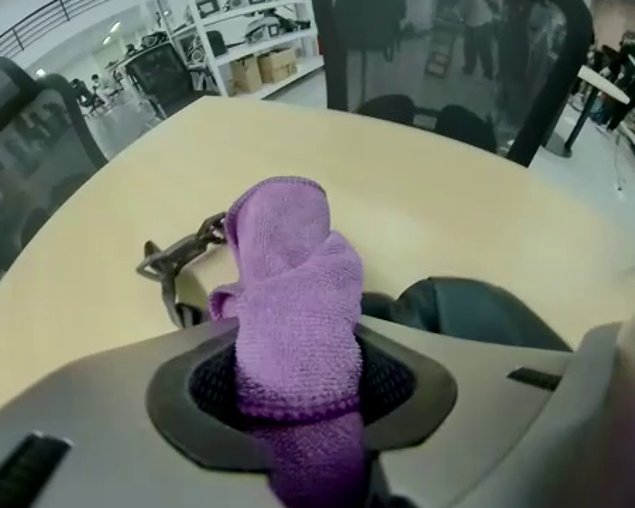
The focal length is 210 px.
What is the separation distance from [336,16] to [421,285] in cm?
50.8

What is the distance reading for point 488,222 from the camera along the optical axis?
18.9 centimetres

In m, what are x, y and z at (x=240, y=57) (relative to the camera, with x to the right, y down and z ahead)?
(-0.749, -1.953, 1.484)

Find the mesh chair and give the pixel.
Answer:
[450, 7]

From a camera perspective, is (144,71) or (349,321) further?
(144,71)

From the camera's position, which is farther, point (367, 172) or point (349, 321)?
point (367, 172)

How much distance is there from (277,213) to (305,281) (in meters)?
0.039

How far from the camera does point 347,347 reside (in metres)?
0.091

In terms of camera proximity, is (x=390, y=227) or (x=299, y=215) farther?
(x=390, y=227)

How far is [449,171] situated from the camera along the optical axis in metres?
0.225

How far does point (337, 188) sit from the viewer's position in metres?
0.231

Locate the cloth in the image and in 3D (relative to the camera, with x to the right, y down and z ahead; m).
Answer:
(294, 291), at (-0.010, 0.016, 0.091)

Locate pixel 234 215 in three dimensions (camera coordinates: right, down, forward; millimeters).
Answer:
(-47, -21, 113)

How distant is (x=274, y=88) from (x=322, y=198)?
2408 millimetres

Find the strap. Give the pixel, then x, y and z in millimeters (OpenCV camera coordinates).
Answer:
[177,264], at (-128, 14, 174)

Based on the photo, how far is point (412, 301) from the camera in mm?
117

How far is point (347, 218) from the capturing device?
212mm

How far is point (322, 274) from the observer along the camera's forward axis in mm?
98

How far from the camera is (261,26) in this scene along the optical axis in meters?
1.437

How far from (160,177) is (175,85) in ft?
6.449
